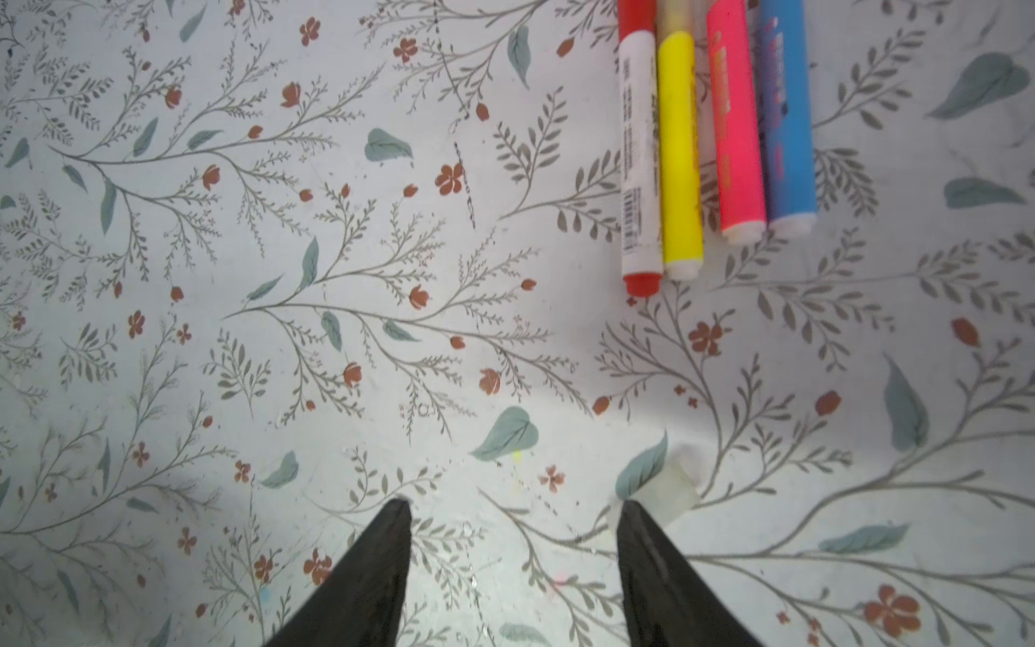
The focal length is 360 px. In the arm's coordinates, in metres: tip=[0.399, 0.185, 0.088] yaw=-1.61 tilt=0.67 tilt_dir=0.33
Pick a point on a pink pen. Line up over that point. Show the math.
Pink pen: pixel (738, 153)
Going straight down, the gripper lands at: (554, 459)
Offset right in the image ≈ 0.079 m
Offset up in the image ≈ 0.115 m
Image right, in the arm's axes = (cos(yaw), sin(yaw)) = (cos(-1.61), sin(-1.61)) = (-0.039, -0.999)
Image up, in the arm's axes = (-sin(yaw), cos(yaw)) = (0.999, -0.039)
Move = offset right × image right + offset up × image up = 0.079 × (-0.039, -0.999) + 0.115 × (0.999, -0.039) = (0.112, -0.083) m
Goal = tip + move = (0.399, 0.185) + (0.112, -0.083) = (0.511, 0.102) m
Distance to move = √(0.112² + (-0.083)²) = 0.139 m
Lined up before moving (within 0.02 m)? 0.139 ≥ 0.02, so no
